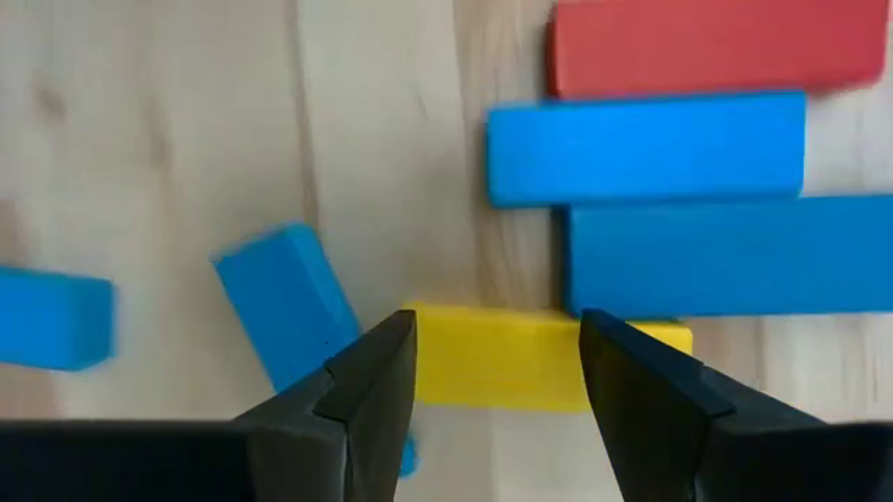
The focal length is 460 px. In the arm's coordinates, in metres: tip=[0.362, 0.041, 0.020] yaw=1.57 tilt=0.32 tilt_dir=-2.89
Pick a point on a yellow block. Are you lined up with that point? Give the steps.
Yellow block: pixel (475, 342)
Going straight down, the gripper lands at: (497, 323)
Error right in the image: about -0.006 m
Error up in the image: about -0.005 m
Image right, in the arm's axes = (cos(yaw), sin(yaw)) = (cos(1.57), sin(1.57)) = (0.001, 1.000)
Image up, in the arm's axes = (-sin(yaw), cos(yaw)) = (-1.000, 0.001)
Move = error right * image right + error up * image up = -0.006 * (0.001, 1.000) + (-0.005) * (-1.000, 0.001) = (0.005, -0.006) m
New position = tip + move = (0.362, 0.041) + (0.005, -0.006) = (0.367, 0.035) m
Distance to move = sqrt(0.005^2 + (-0.006)^2) = 0.008 m
Lined up (within 0.02 m)? 0.008 < 0.02, so yes
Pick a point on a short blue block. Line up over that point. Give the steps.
Short blue block: pixel (286, 299)
Going straight down, the gripper lands at: (497, 323)
Error right in the image: about -0.057 m
Error up in the image: about 0.005 m
Image right, in the arm's axes = (cos(yaw), sin(yaw)) = (cos(1.57), sin(1.57)) = (0.001, 1.000)
Image up, in the arm's axes = (-sin(yaw), cos(yaw)) = (-1.000, 0.001)
Move = error right * image right + error up * image up = -0.057 * (0.001, 1.000) + 0.005 * (-1.000, 0.001) = (-0.005, -0.057) m
New position = tip + move = (0.362, 0.041) + (-0.005, -0.057) = (0.357, -0.016) m
Distance to move = sqrt((-0.005)^2 + (-0.057)^2) = 0.057 m
Lined up to begin with (within 0.02 m)? 0.057 >= 0.02, so no
